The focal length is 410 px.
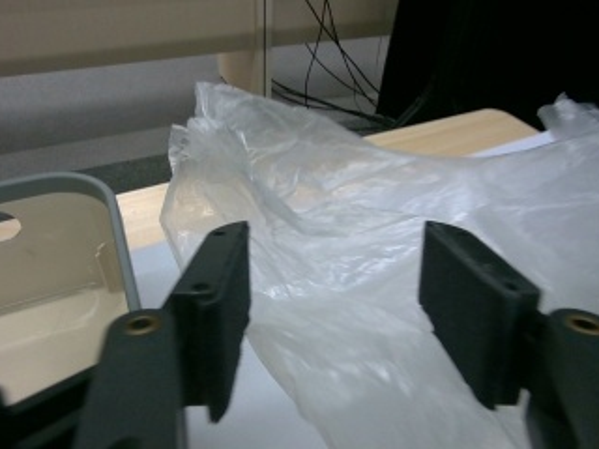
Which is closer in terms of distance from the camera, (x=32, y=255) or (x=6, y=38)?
(x=32, y=255)

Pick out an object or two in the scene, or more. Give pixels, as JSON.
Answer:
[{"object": "bag", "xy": [356, 206]}]

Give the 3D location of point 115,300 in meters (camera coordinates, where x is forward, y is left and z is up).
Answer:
(0.269, 0.122, -0.050)

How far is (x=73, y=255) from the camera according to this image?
25.8cm

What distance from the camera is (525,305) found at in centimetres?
7.2

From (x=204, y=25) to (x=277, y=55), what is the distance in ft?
1.531

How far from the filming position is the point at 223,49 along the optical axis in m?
1.495

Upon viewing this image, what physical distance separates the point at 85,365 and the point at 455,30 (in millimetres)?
1356

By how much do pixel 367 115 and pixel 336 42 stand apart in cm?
32.9

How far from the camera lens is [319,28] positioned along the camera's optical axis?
153.7 cm

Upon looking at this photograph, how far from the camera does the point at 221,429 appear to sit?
0.716 ft

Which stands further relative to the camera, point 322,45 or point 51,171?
point 322,45

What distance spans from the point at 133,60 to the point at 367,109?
37.57 inches

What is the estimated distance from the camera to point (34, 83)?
6.393 ft

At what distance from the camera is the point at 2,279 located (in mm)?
250

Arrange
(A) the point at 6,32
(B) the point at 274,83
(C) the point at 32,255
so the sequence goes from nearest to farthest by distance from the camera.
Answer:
1. (C) the point at 32,255
2. (A) the point at 6,32
3. (B) the point at 274,83

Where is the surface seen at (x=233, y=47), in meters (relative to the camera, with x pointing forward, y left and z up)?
(1.501, 0.246, 0.654)

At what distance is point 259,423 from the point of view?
0.726ft
